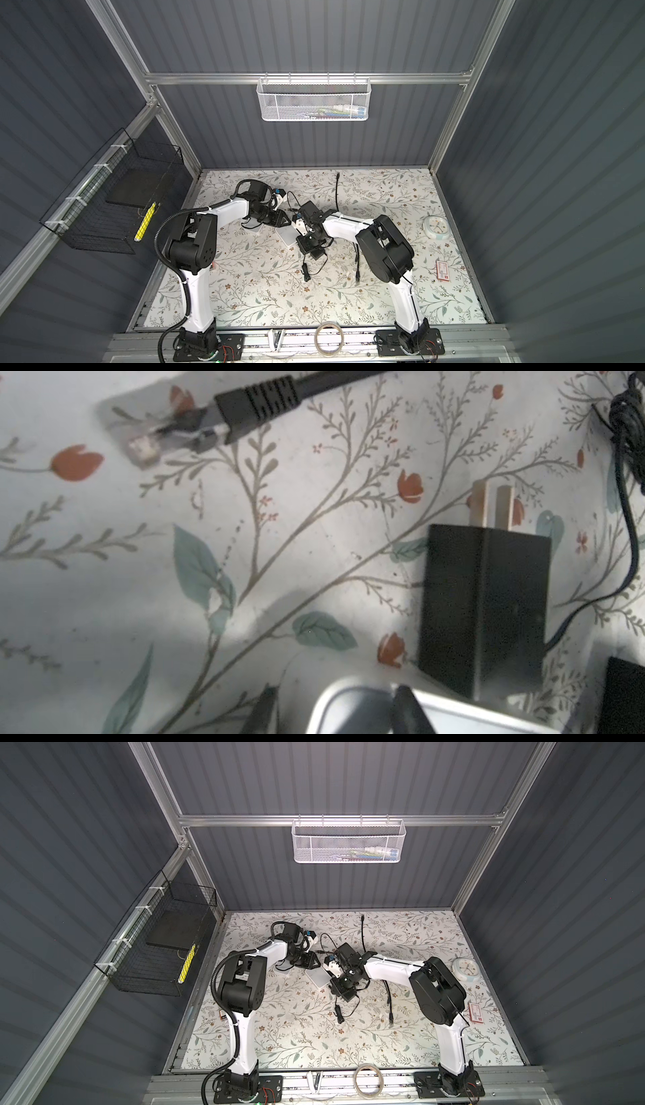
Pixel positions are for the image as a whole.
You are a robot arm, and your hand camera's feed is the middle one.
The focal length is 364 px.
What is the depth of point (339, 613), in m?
0.12
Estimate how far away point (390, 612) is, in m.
0.12
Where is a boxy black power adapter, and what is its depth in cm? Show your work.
Position in the image: (484, 603)
Edge pixels: (424, 588), (546, 596)
Size in the image = sqrt((546 - 424)**2 + (596 - 588)**2) = 122 px
True size ~ 4.0 cm
Depth = focal length * true size / size in the image = 364 * 4.0 / 122 = 11.9 cm
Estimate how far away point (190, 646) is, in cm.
9.6
